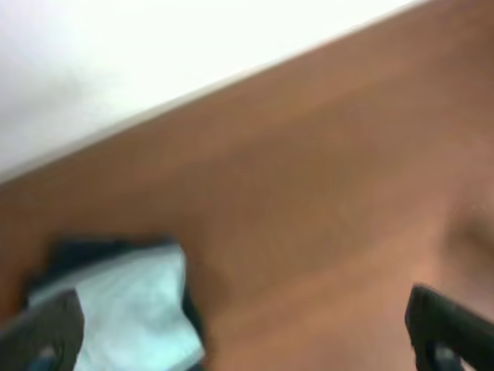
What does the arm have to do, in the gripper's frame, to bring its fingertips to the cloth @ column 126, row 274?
16.5 cm to the left; 23.6 cm down; 28.4 cm forward
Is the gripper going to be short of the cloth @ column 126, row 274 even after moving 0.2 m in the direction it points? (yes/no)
Yes
